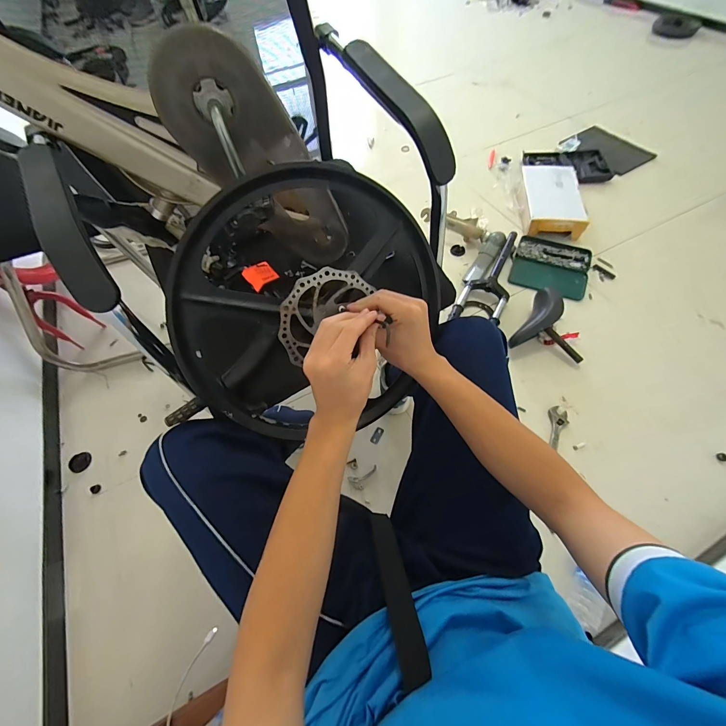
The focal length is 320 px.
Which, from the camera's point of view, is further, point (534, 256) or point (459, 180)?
point (459, 180)

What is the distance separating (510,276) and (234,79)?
102.9 centimetres

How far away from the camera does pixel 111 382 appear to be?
3.329ft

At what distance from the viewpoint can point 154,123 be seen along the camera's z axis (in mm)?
429

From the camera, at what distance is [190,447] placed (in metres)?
0.39

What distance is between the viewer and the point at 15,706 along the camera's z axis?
549 mm

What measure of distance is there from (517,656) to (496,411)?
0.23 m

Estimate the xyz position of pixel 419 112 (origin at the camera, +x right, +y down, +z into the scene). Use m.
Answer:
(0.080, -0.359, 0.458)

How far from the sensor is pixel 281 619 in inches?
10.59

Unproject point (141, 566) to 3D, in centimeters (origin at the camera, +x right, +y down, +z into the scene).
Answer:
(-52.6, 48.4, 76.0)

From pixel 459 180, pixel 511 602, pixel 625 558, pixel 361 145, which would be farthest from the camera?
pixel 361 145

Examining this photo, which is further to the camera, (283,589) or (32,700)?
(32,700)

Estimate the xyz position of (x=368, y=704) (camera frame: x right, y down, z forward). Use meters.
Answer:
(0.005, 0.348, 0.326)

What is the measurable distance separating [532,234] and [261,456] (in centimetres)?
126.0

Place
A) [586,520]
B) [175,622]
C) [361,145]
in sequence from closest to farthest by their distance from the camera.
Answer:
1. [586,520]
2. [175,622]
3. [361,145]

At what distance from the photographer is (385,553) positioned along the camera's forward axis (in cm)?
43.4

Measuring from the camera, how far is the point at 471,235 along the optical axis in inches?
47.70

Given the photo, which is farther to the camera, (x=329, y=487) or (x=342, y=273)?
(x=342, y=273)

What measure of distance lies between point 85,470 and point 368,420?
0.85 metres

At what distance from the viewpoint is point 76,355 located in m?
1.07

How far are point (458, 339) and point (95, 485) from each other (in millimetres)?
1000

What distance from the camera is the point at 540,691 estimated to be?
10.01 inches

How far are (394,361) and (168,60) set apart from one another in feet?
1.41
